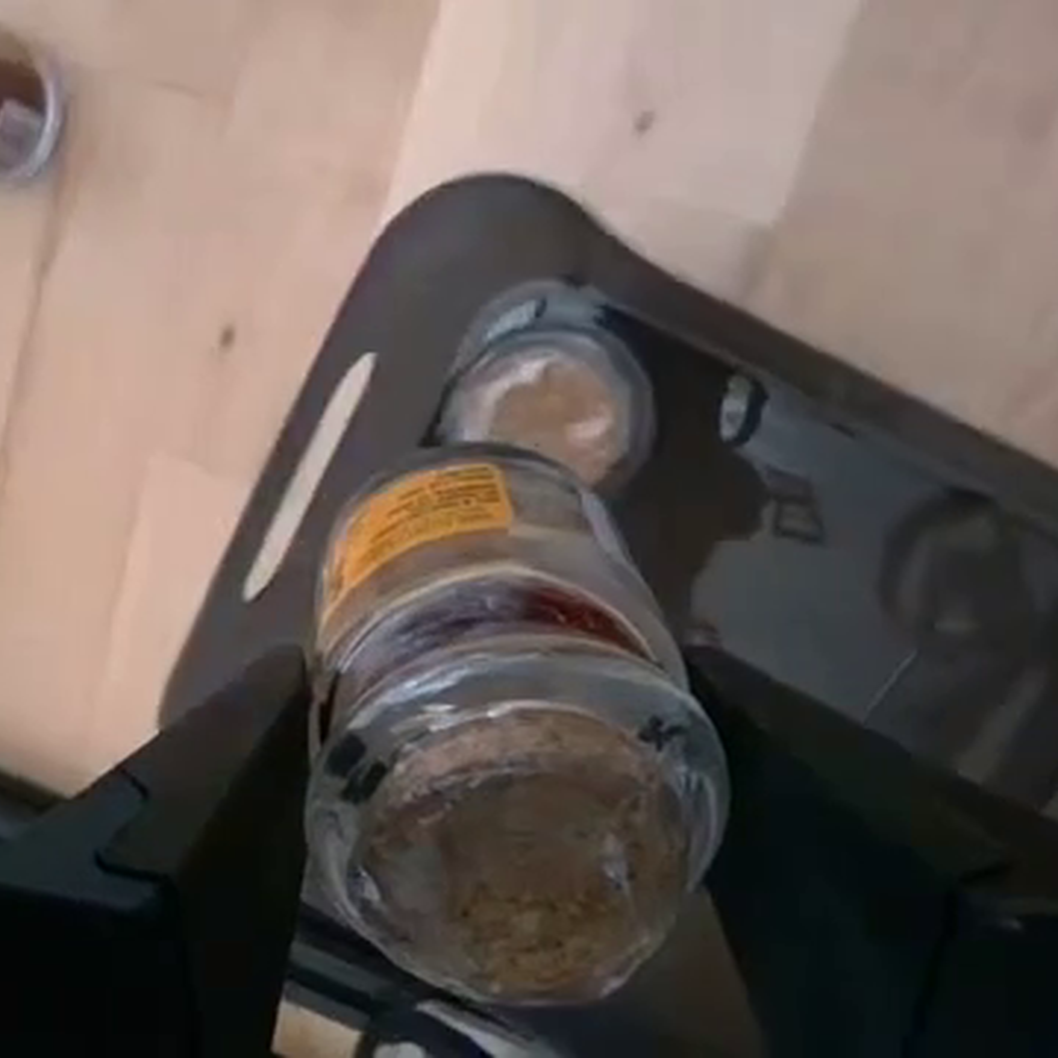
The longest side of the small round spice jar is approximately 0.060 meters.
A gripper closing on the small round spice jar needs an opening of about 0.036 meters.
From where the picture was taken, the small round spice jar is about 0.084 meters away.
